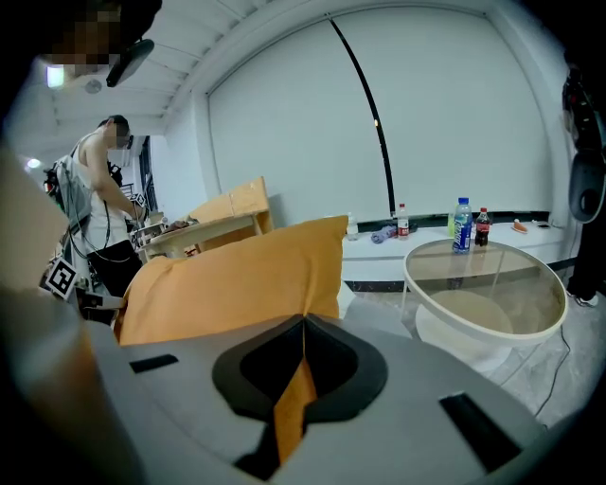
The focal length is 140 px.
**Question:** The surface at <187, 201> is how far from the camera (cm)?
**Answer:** 159.3

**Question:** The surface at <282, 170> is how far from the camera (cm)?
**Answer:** 115.4

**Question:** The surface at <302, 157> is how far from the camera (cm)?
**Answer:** 104.9

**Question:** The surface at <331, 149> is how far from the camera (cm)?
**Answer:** 93.9

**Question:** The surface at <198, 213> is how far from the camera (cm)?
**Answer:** 146.5

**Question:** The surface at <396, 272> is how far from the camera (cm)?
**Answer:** 85.0

